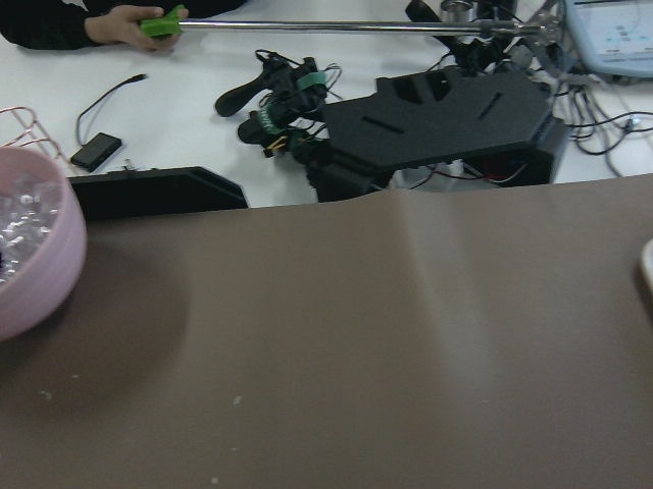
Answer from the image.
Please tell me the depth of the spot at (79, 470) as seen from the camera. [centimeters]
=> 35.8 centimeters
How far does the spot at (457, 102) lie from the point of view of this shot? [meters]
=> 0.531 meters
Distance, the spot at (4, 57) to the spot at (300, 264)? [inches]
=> 35.1 inches
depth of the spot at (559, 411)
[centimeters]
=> 34.5 centimeters
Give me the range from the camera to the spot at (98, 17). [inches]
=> 34.1 inches
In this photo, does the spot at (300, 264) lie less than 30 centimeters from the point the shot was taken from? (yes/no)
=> no
